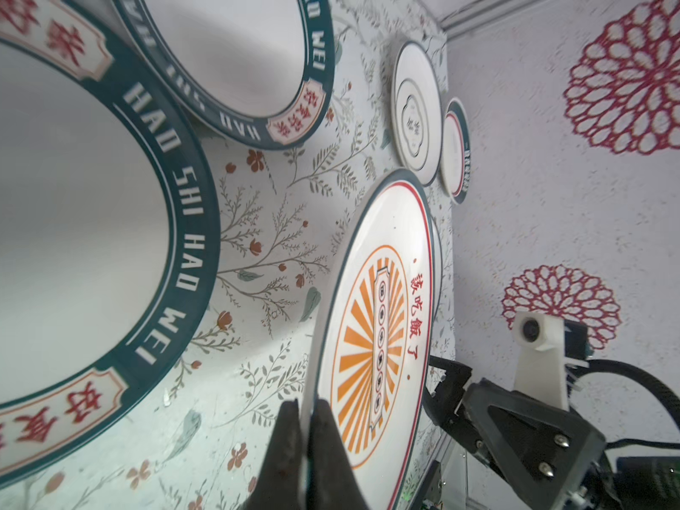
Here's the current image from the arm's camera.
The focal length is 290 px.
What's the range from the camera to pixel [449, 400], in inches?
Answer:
12.6
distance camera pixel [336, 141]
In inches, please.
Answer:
11.2
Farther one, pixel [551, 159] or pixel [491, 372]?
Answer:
pixel [491, 372]
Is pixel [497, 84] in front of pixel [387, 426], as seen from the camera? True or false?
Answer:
False
